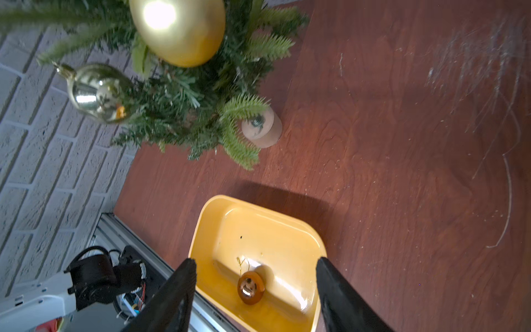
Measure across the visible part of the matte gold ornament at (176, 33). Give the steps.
True size ≈ 5.0 cm
Edges: (139, 33), (224, 33)
Size in pixels = 224 - 139 = 85 px
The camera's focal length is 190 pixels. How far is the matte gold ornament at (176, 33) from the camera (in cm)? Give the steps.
Depth = focal length * true size / size in pixels = 190 * 5.0 / 85 = 11.2 cm
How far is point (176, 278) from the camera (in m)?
0.079
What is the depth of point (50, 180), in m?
0.551
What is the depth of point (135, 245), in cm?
52.5
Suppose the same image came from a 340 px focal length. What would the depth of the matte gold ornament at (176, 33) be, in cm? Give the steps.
Depth = focal length * true size / size in pixels = 340 * 5.0 / 85 = 20.0 cm
